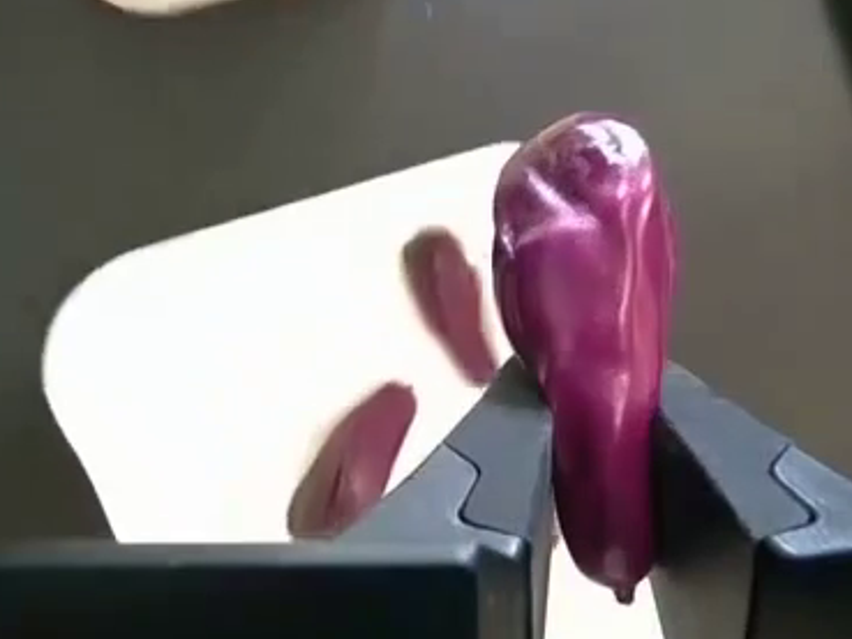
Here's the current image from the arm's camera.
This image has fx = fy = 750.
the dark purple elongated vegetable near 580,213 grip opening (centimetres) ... 1.7
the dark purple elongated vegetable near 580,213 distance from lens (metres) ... 0.091
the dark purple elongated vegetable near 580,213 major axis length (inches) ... 2.2
